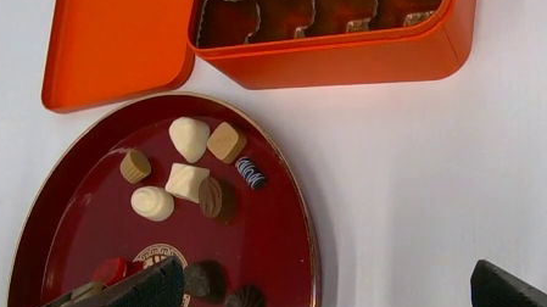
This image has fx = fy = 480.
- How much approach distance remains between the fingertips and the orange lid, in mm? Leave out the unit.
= 326
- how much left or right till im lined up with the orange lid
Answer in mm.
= 200 to the left
